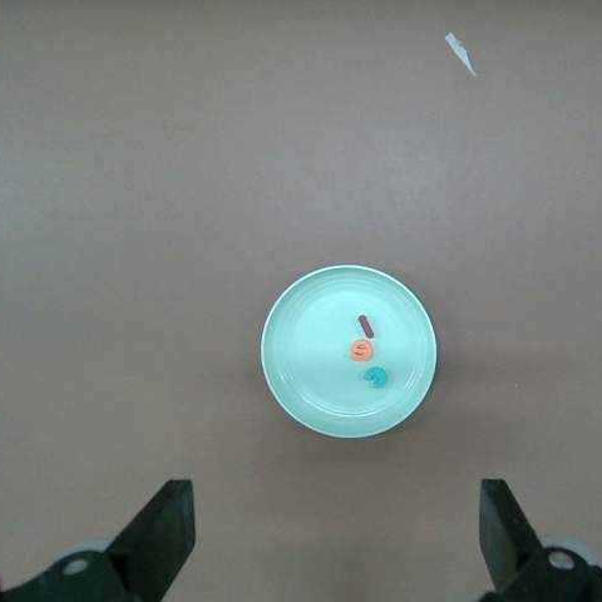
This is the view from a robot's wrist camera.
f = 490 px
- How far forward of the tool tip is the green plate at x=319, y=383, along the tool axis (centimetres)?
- Roughly 40.0 cm
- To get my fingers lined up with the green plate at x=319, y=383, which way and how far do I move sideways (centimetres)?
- 4.8 cm left
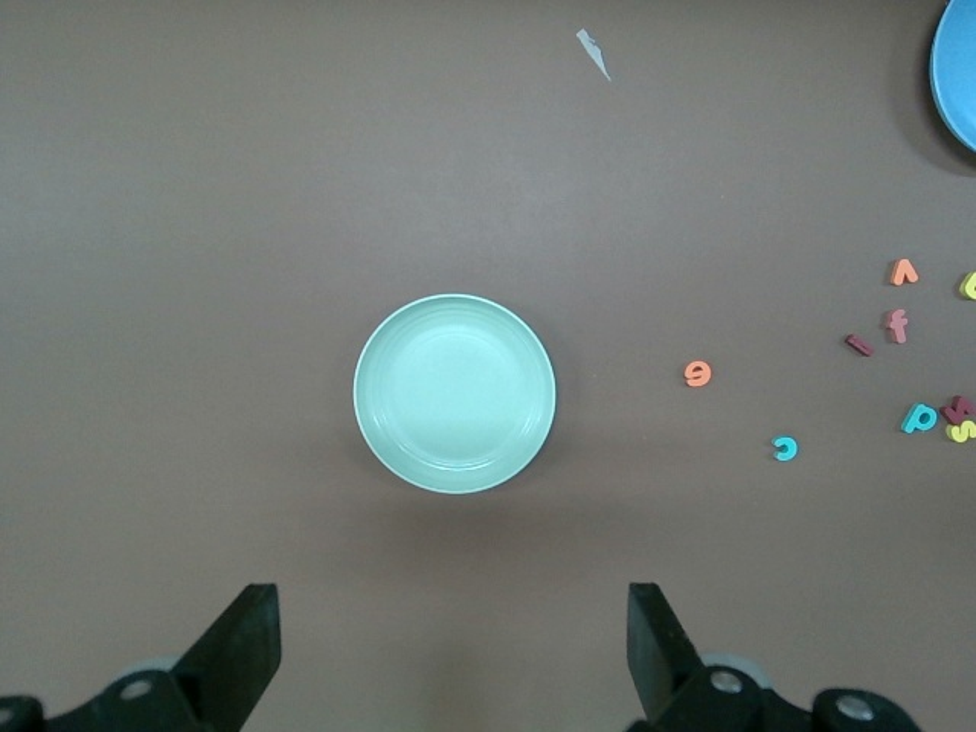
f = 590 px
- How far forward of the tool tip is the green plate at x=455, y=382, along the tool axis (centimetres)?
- Roughly 43.2 cm
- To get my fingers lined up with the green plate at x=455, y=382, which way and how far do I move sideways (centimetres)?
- 2.8 cm left
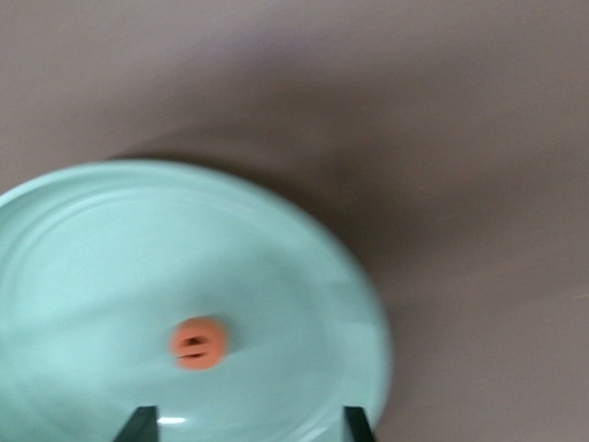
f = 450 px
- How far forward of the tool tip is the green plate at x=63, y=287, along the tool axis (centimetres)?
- Roughly 3.6 cm
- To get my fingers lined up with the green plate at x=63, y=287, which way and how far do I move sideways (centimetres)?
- 8.5 cm left
